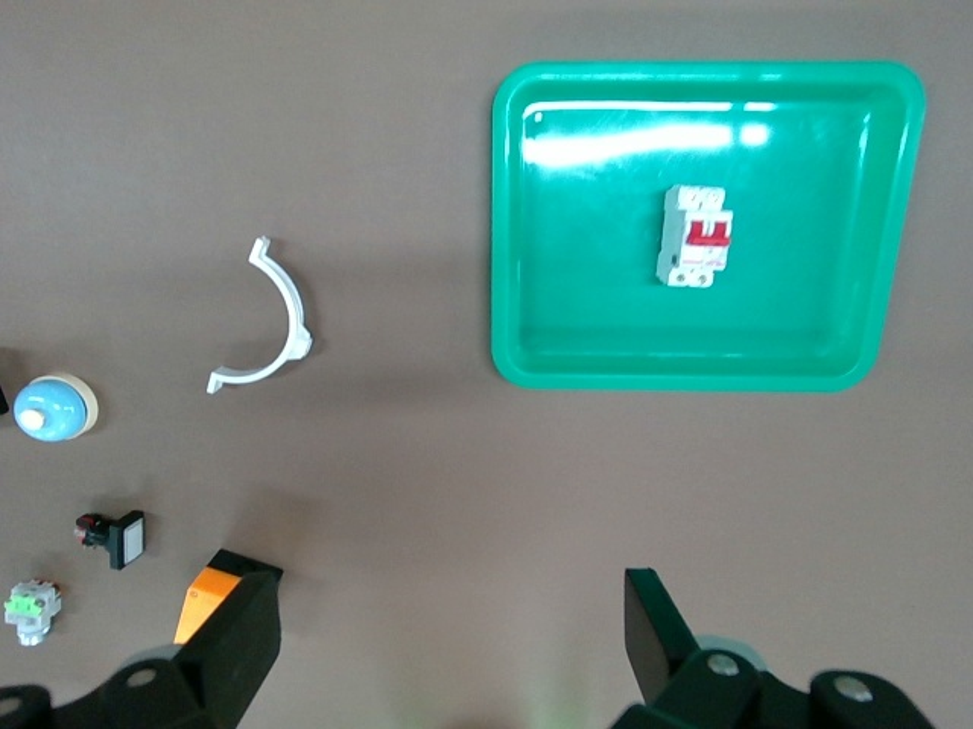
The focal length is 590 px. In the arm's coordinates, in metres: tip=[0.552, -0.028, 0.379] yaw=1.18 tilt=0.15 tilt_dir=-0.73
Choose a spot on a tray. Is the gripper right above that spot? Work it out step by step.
Tray: pixel (576, 275)
Where the gripper would land: (494, 327)
Gap right in the image ~ 0.073 m
Gap up in the image ~ 0.042 m
Image right, in the arm's axes = (cos(yaw), sin(yaw)) = (cos(1.18), sin(1.18)) = (0.381, 0.925)
Image up, in the arm's axes = (-sin(yaw), cos(yaw)) = (-0.925, 0.381)
Move = gap right * image right + gap up * image up = 0.073 * (0.381, 0.925) + 0.042 * (-0.925, 0.381) = (-0.011, 0.084) m
New position = tip + move = (0.552, -0.028) + (-0.011, 0.084) = (0.541, 0.056) m
Distance to move = sqrt((-0.011)**2 + 0.084**2) = 0.085 m
Lined up (within 0.02 m)? 0.085 >= 0.02, so no
